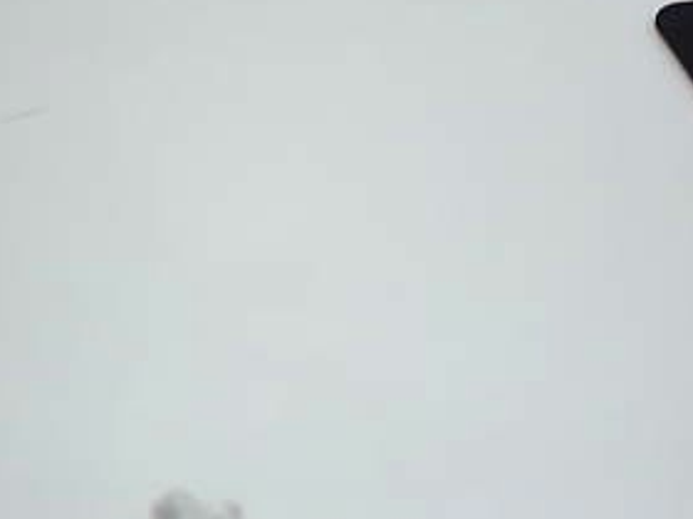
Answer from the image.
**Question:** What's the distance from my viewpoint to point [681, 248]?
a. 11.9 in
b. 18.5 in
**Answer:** b.

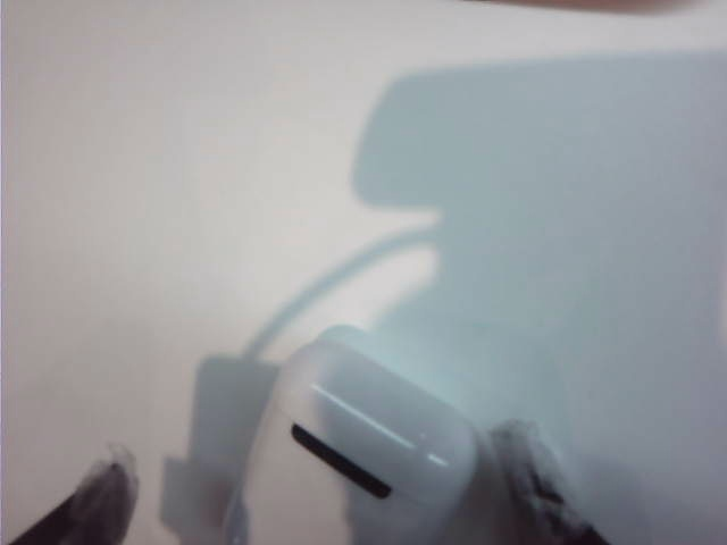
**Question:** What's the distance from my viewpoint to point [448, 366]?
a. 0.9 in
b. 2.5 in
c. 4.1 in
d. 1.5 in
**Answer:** c.

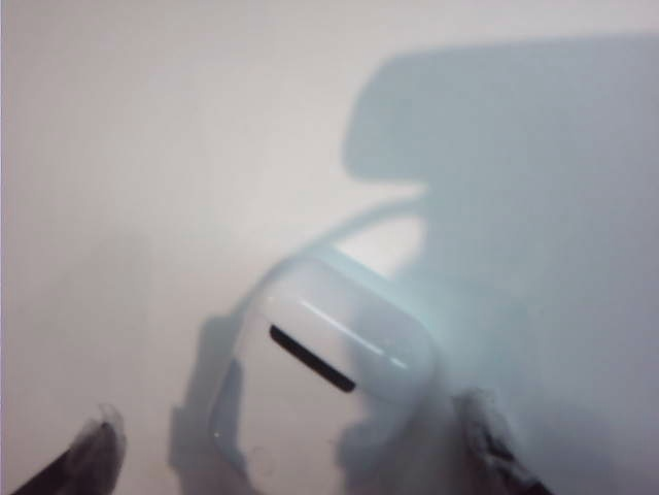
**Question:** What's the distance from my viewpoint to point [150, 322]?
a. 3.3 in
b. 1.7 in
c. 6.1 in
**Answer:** c.

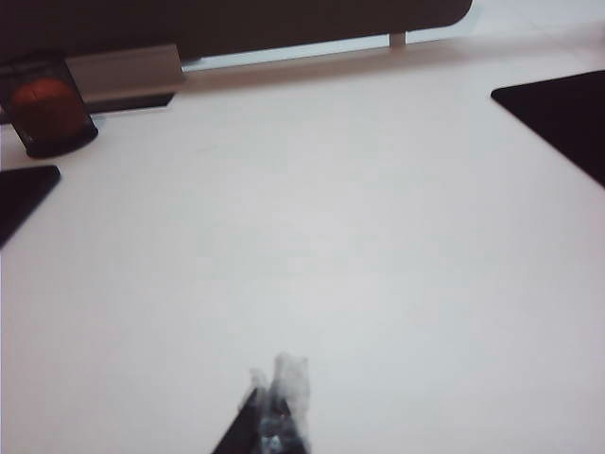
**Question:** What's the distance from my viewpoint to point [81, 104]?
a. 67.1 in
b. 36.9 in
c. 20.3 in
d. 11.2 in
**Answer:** c.

